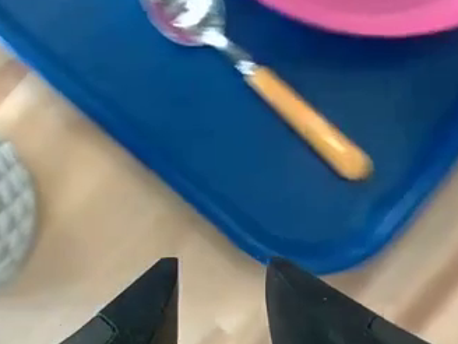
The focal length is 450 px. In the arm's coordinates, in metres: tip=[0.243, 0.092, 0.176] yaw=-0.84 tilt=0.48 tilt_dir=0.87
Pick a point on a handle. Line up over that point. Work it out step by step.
Handle: pixel (337, 148)
Where the gripper would land: (223, 267)
Error right in the picture: about 0.073 m
Error up in the picture: about 0.076 m
Picture right, in the arm's axes = (cos(yaw), sin(yaw)) = (cos(-0.84), sin(-0.84)) = (0.667, -0.745)
Picture up, in the arm's axes = (-sin(yaw), cos(yaw)) = (0.745, 0.667)
Move = error right * picture right + error up * picture up = 0.073 * (0.667, -0.745) + 0.076 * (0.745, 0.667) = (0.105, -0.004) m
Goal = tip + move = (0.243, 0.092) + (0.105, -0.004) = (0.348, 0.088) m
Length of the move = sqrt(0.105^2 + (-0.004)^2) = 0.105 m
Lined up before moving (within 0.02 m)? 0.105 >= 0.02, so no
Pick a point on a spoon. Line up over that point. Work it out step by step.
Spoon: pixel (180, 0)
Where the gripper would land: (223, 267)
Error right in the picture: about -0.026 m
Error up in the picture: about 0.171 m
Picture right, in the arm's axes = (cos(yaw), sin(yaw)) = (cos(-0.84), sin(-0.84)) = (0.667, -0.745)
Picture up, in the arm's axes = (-sin(yaw), cos(yaw)) = (0.745, 0.667)
Move = error right * picture right + error up * picture up = -0.026 * (0.667, -0.745) + 0.171 * (0.745, 0.667) = (0.110, 0.133) m
Goal = tip + move = (0.243, 0.092) + (0.110, 0.133) = (0.353, 0.225) m
Length of the move = sqrt(0.110^2 + 0.133^2) = 0.173 m
Lined up before moving (within 0.02 m)? 0.173 >= 0.02, so no
